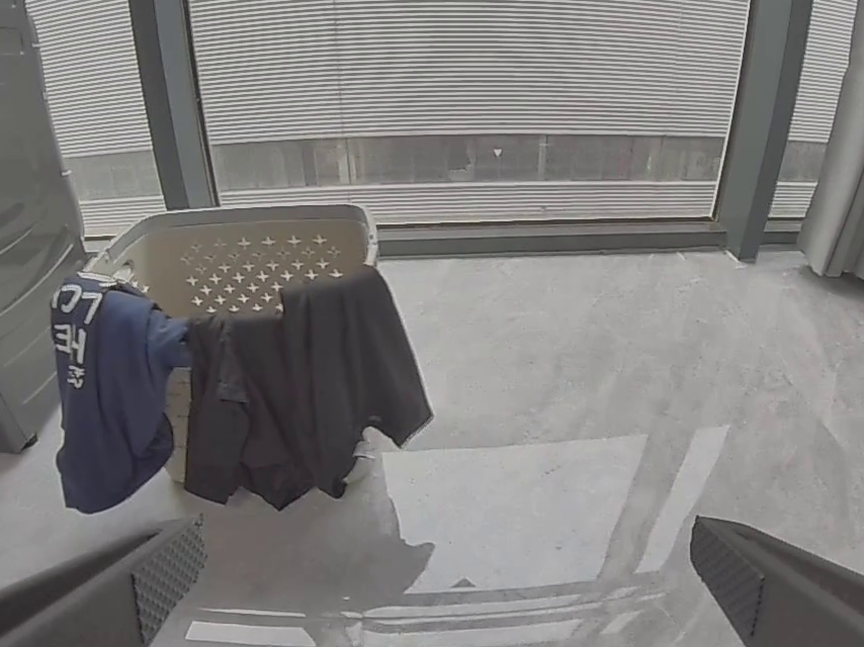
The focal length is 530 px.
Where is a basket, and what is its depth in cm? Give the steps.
Location: (227, 257)
Edge pixels: (88, 266), (376, 256)
Size in the image = √((376 - 88)² + (266 - 256)²) = 288 px
Physical size ≈ 41.4 cm
Distance from the camera = focal length × physical size / size in the image = 530 × 41.4 / 288 = 76.2 cm
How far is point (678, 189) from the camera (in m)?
1.434
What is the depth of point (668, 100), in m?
1.307
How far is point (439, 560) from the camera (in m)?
0.633
